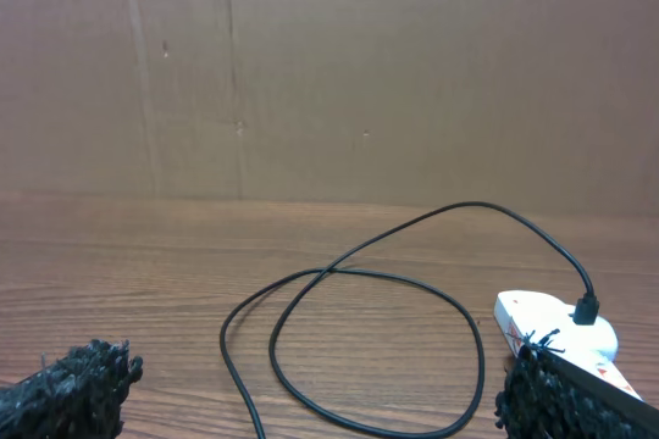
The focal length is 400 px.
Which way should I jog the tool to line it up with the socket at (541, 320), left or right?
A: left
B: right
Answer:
B: right
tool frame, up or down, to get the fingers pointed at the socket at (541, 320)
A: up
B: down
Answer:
B: down
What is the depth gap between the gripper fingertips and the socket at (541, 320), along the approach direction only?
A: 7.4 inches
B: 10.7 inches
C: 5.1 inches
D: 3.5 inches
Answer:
A: 7.4 inches
